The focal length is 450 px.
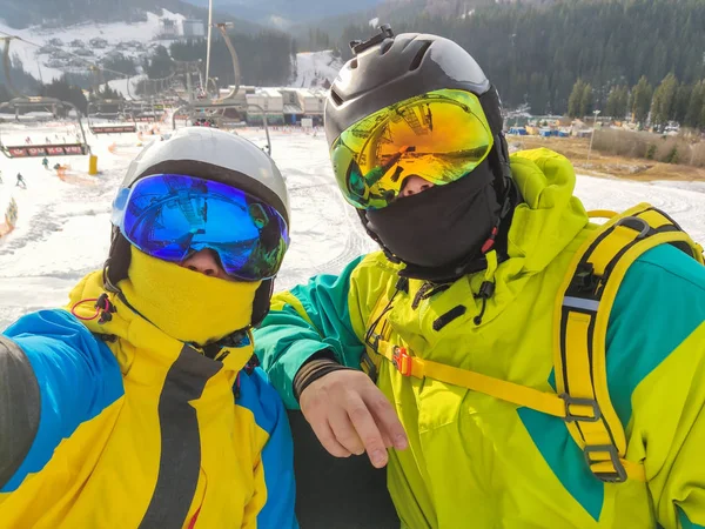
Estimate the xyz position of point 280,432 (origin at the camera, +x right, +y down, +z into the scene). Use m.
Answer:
(-0.26, 0.61, 1.63)

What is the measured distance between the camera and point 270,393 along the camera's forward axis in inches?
68.3

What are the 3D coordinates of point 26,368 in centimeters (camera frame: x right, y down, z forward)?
(-83, 26, 114)

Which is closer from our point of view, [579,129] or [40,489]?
[40,489]

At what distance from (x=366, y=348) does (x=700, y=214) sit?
13726 millimetres

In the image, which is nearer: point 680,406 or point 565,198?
point 680,406

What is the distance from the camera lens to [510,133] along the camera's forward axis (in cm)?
4953

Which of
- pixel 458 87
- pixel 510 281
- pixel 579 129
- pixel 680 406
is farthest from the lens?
pixel 579 129

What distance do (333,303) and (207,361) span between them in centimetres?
67

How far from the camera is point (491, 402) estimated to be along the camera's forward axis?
4.31 ft

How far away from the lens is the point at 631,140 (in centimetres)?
3353

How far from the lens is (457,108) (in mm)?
1553

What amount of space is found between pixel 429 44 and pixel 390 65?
0.18 meters

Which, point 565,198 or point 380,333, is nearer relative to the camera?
point 565,198

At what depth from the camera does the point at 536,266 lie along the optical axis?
1278mm

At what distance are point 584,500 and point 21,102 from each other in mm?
42581

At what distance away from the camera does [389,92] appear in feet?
5.08

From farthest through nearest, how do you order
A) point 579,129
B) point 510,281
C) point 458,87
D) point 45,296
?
point 579,129, point 45,296, point 458,87, point 510,281

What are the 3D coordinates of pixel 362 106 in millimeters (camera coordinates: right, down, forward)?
(35, -562, 1593)

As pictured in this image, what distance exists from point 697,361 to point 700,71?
97.8m

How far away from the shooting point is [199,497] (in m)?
1.40

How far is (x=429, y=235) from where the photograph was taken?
1.51 metres

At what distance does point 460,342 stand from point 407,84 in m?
0.89
